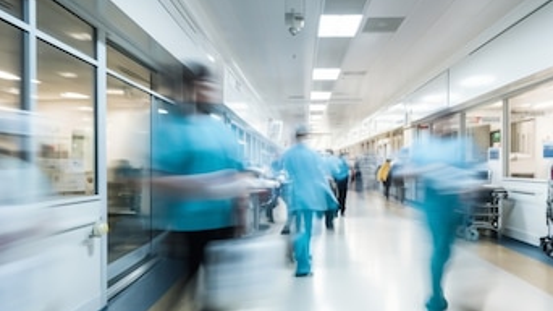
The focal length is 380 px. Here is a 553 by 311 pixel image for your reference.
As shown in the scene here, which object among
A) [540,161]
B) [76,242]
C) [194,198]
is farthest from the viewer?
[540,161]

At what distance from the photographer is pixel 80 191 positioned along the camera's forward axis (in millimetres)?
3220

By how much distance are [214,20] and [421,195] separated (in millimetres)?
4366

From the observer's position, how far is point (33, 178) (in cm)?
133

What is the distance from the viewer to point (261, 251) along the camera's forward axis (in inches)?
83.2

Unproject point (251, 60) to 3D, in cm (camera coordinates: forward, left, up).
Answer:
(816, 53, 201)

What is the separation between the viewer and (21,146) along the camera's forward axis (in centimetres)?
147

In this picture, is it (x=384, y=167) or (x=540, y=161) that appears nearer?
(x=540, y=161)

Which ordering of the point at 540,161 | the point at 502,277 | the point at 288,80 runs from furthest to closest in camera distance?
the point at 288,80 > the point at 540,161 > the point at 502,277

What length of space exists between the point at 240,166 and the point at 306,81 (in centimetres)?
834

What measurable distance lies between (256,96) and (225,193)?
9.95 metres

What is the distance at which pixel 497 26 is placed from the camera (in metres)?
5.61

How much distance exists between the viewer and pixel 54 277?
2.34 metres

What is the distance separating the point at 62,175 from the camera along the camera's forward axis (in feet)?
9.80

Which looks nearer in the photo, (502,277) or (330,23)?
(502,277)

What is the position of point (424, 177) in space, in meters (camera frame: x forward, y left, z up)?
(2.79, -1.12, -0.17)

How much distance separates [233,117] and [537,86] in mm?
5754

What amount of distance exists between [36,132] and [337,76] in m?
8.72

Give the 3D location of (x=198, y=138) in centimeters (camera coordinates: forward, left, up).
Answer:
(188, 39, 8)

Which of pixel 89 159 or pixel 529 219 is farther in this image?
pixel 529 219

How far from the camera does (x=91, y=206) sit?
10.0 ft

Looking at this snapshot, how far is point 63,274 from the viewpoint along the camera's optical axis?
2.63m

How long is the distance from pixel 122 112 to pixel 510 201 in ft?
19.7
